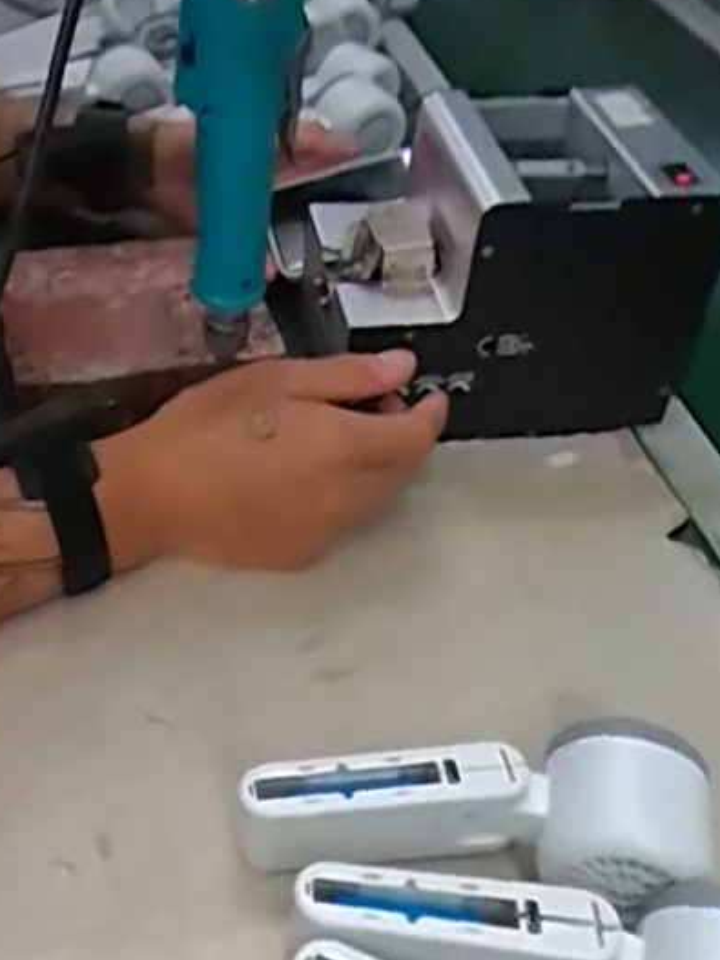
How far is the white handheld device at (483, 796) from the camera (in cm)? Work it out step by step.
Edge pixels: (237, 816), (711, 816)
True size ≈ 17.2 cm
Apparent size = 711 − 237 = 474 px
Focal length ≈ 1090 px
Distance = focal length × true size / apparent size = 1090 × 17.2 / 474 = 39.6 cm
